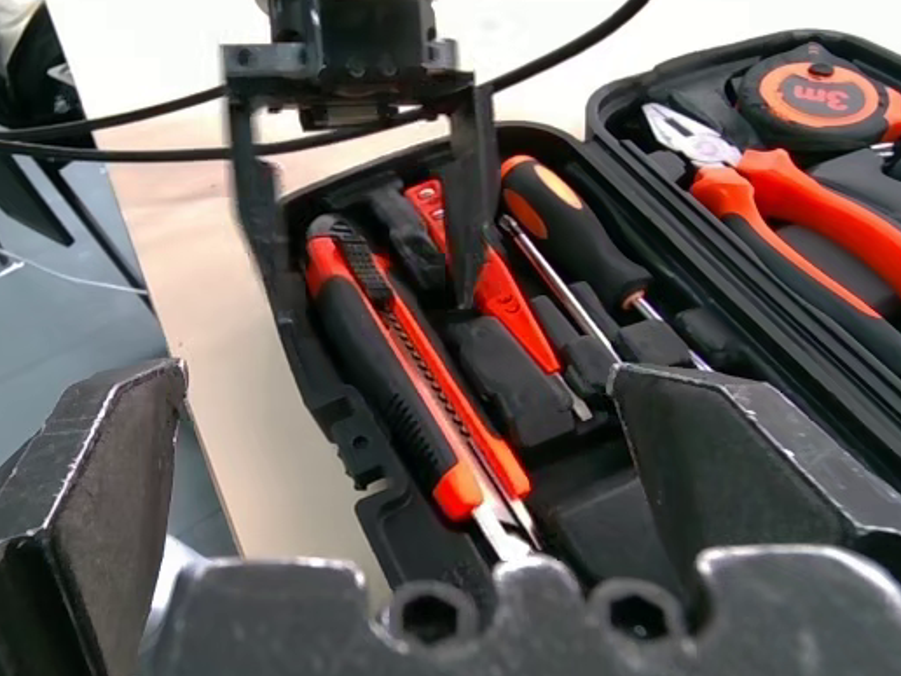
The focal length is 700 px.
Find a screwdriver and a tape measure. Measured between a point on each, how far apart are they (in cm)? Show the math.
Screwdriver: pixel (542, 200), depth ~ 26.4 cm
Tape measure: pixel (805, 98), depth ~ 28.2 cm
Gap in the image plane ~ 12.2 cm
Depth gap = 28.2 - 26.4 = 1.8 cm
Total distance = sqrt(gap in the image plane**2 + depth gap**2) = sqrt(12.2**2 + 1.8**2) = 12.3 cm
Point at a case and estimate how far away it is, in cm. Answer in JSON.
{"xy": [755, 331], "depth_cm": 21.9}
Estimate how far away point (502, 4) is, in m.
0.415
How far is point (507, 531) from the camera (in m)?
0.195
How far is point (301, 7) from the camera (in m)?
0.211
